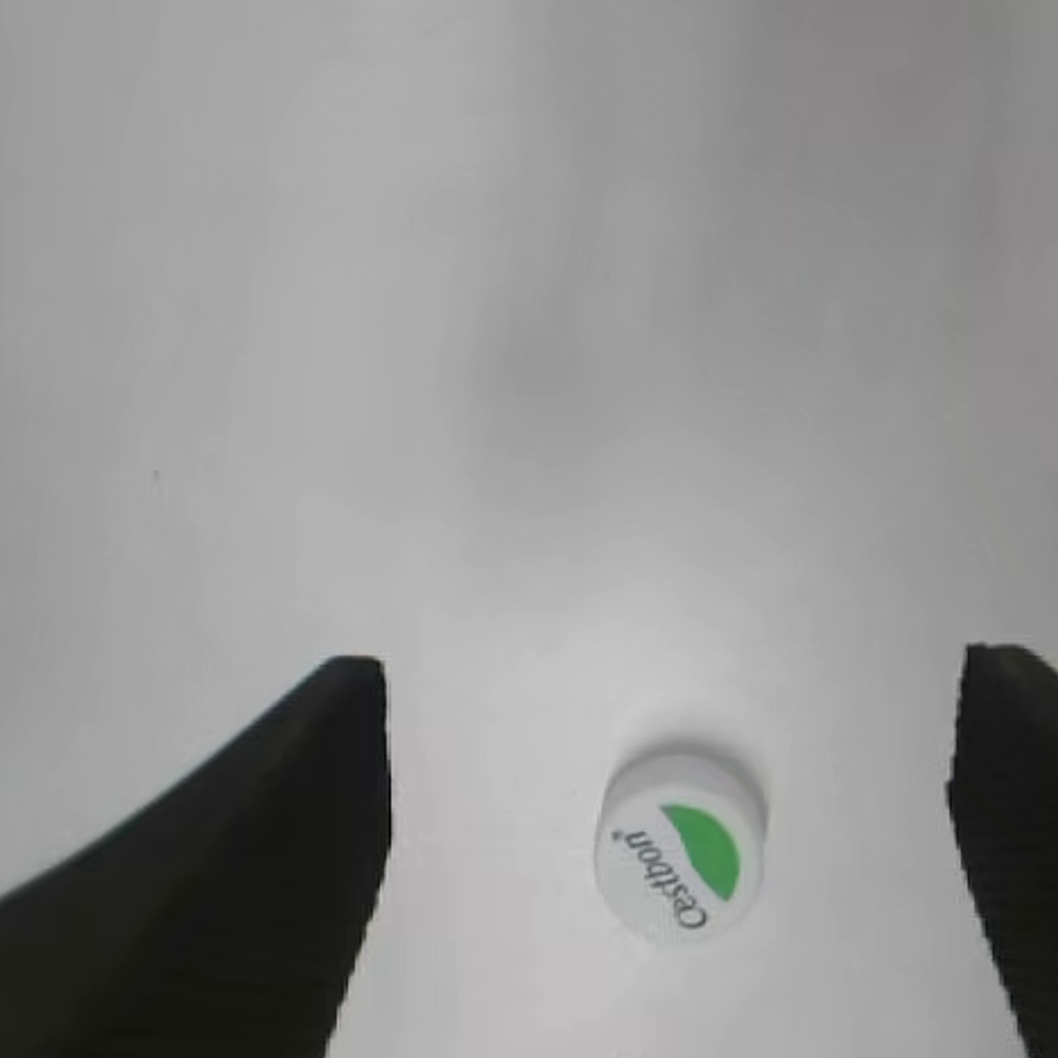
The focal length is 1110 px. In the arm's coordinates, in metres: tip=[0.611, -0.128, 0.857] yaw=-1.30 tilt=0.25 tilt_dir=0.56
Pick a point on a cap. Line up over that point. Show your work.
Cap: pixel (681, 839)
Where the gripper would land: (698, 562)
Error right in the image ≈ -0.003 m
Error up in the image ≈ -0.048 m
Image right, in the arm's axes = (cos(yaw), sin(yaw)) = (cos(-1.30), sin(-1.30)) = (0.267, -0.964)
Image up, in the arm's axes = (-sin(yaw), cos(yaw)) = (0.964, 0.267)
Move = error right * image right + error up * image up = -0.003 * (0.267, -0.964) + (-0.048) * (0.964, 0.267) = (-0.047, -0.010) m
Goal = tip + move = (0.611, -0.128) + (-0.047, -0.010) = (0.564, -0.138) m
Distance to move = sqrt((-0.047)^2 + (-0.010)^2) = 0.048 m
Lined up already (within 0.02 m)? 0.048 >= 0.02, so no
